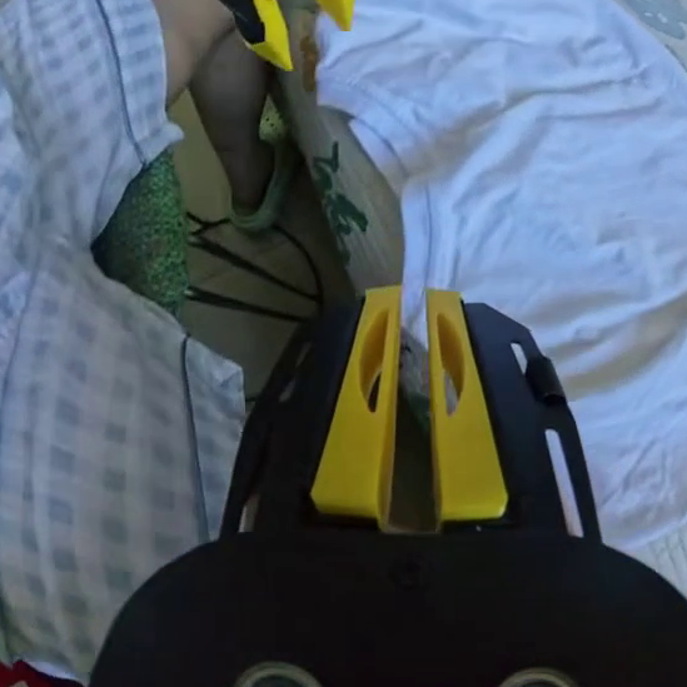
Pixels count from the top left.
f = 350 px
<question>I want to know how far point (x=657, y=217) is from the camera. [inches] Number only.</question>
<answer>11.8</answer>
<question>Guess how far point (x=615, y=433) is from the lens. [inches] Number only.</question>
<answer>11.8</answer>
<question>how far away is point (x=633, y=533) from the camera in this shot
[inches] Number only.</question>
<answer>11.3</answer>
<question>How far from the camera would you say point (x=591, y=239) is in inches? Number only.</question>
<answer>12.4</answer>
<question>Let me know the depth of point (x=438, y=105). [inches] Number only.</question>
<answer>13.8</answer>
